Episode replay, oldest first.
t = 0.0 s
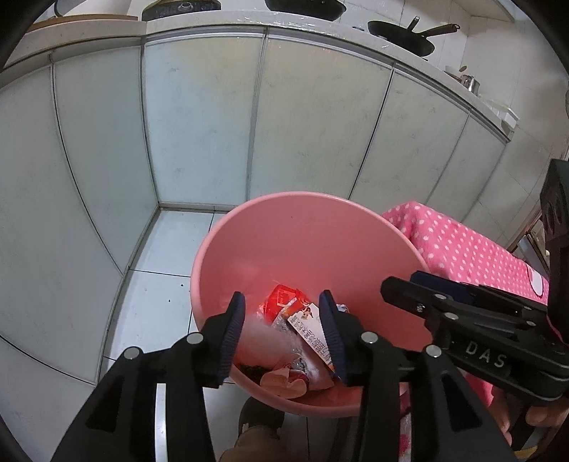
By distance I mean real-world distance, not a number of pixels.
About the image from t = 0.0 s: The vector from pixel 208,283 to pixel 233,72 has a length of 61.2 cm.
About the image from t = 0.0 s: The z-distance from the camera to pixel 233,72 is 50.4 cm.
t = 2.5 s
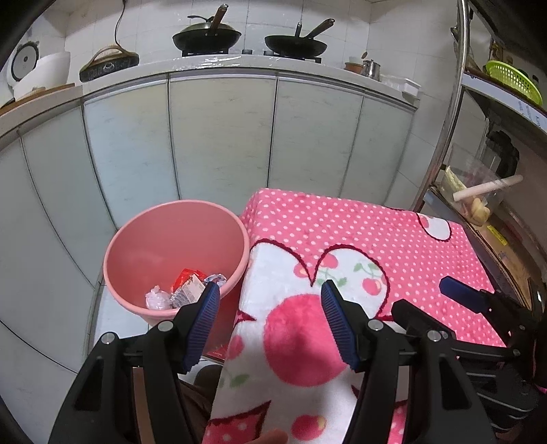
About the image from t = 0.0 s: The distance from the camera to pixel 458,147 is 65.6 cm.
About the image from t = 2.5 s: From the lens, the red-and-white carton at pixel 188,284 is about 35.5 cm away.
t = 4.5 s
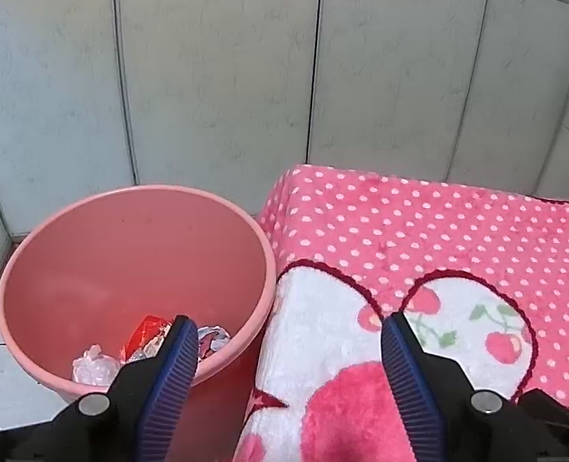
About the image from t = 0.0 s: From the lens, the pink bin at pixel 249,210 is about 21.8 cm away.
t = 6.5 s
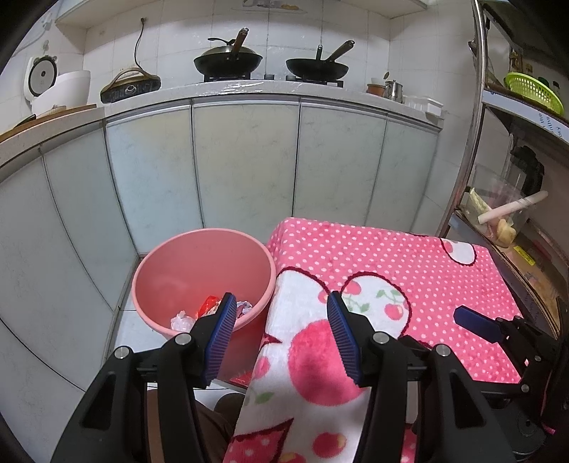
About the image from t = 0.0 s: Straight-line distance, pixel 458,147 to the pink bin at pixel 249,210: 94.1 cm.
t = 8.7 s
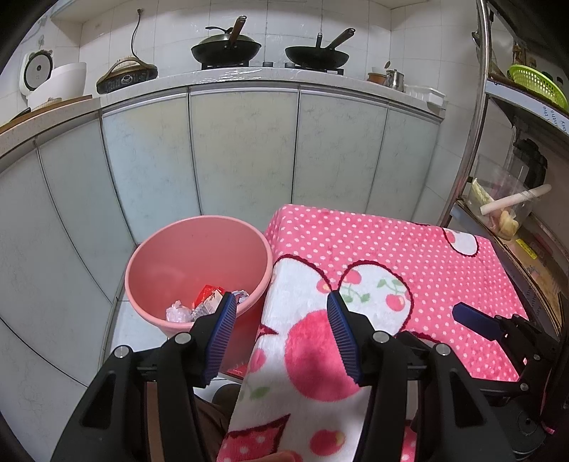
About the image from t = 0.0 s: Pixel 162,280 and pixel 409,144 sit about 98.8 cm from each other.
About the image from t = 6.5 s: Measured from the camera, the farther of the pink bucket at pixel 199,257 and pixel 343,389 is the pink bucket at pixel 199,257.
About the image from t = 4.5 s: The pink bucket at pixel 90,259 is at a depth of 39.0 cm.
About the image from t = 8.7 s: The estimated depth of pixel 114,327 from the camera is 62.2 cm.
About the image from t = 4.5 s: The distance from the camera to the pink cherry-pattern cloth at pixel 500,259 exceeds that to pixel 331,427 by 11.9 cm.
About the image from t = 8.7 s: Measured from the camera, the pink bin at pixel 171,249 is 36.4 cm away.
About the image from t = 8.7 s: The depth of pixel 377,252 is 33.6 cm.
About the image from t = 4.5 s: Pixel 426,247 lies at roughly 34.9 cm from the camera.
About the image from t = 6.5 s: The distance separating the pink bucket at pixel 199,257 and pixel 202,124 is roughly 53.7 cm.
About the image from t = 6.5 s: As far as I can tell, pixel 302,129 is 75.5 cm from the camera.
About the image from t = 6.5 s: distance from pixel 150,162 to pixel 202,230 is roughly 55.8 cm
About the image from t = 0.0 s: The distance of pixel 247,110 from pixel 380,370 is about 69.6 cm.
